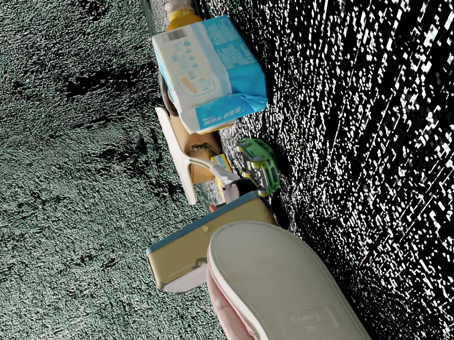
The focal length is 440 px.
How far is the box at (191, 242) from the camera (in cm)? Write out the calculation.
Endpoints: (154, 278), (272, 212)
Actual span ≈ 17.5 cm
Span in pixels = √((272 - 154)² + (278 - 212)²) = 135 px
Depth = focal length · actual span / span in pixels = 440 · 17.5 / 135 = 57.0 cm
